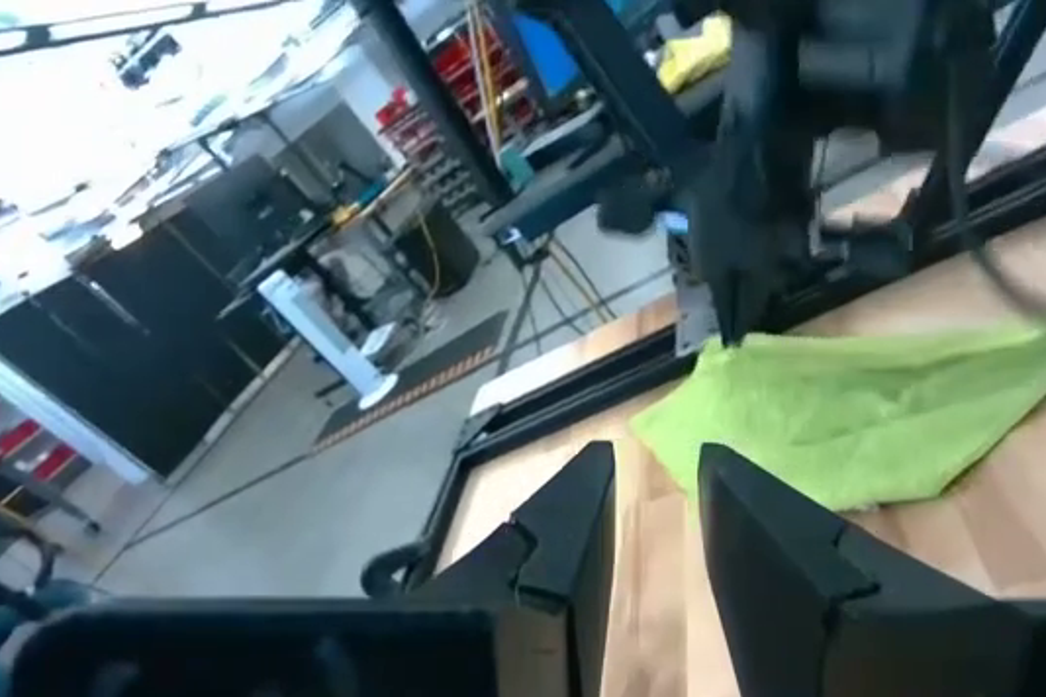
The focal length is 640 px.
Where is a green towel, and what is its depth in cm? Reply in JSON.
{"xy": [864, 418], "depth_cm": 44.0}
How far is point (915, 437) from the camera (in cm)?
40.5
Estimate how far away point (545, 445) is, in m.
0.675
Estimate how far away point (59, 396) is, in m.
4.574
